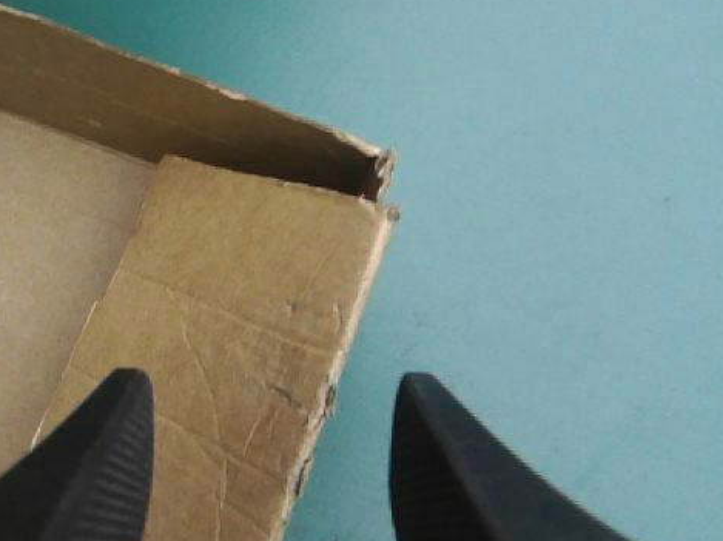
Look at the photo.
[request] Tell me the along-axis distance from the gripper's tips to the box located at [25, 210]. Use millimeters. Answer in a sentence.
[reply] To be level with the box located at [25, 210], the gripper must still advance 202 mm.
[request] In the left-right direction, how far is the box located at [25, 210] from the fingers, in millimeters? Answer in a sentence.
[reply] Lining my fingers up with the box located at [25, 210] takes a sideways move of 104 mm to the left.
